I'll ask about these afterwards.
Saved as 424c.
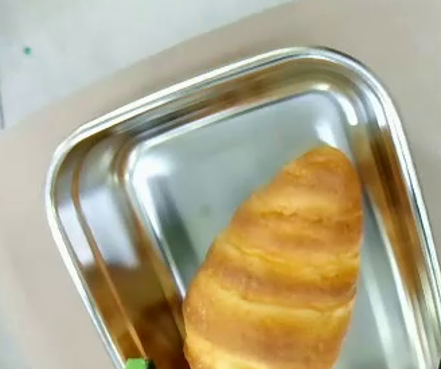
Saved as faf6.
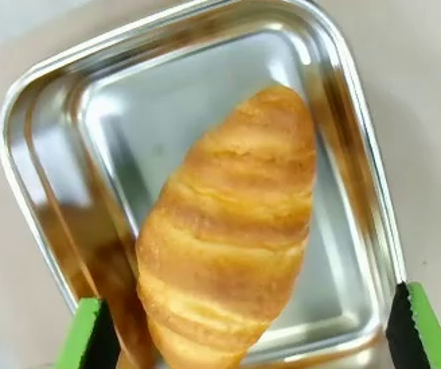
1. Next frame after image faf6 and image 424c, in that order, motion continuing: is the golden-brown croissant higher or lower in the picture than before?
lower
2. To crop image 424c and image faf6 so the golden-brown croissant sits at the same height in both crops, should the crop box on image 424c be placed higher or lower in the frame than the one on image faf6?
lower
